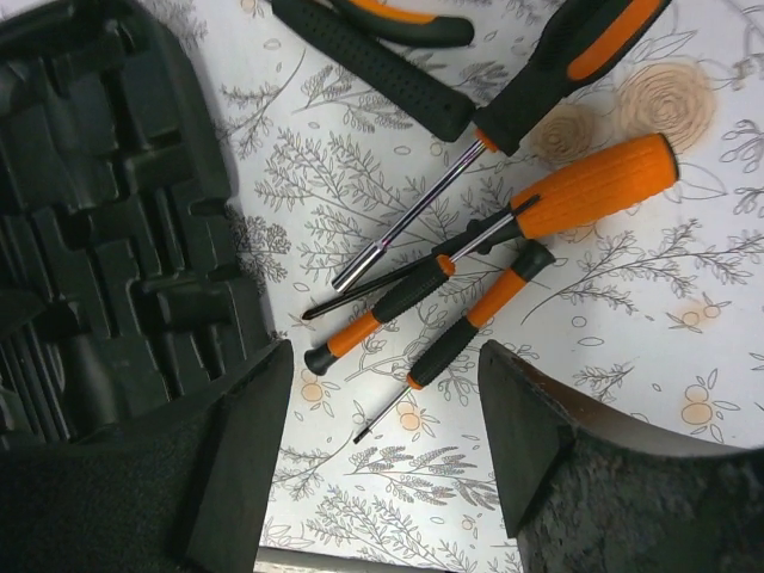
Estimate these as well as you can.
**Along the approach direction, how far must the gripper still advance to reach the tool case at (x=145, y=375)?**
5.0cm forward.

**What forward distance along the gripper's pointing direction separates the fingertips from the orange-and-black screwdriver at (x=616, y=178)?**
The orange-and-black screwdriver at (x=616, y=178) is 7.0cm ahead.

**In this wrist-cam shot, is the tool case at (x=145, y=375) right of the fingers? True or false?**
False.

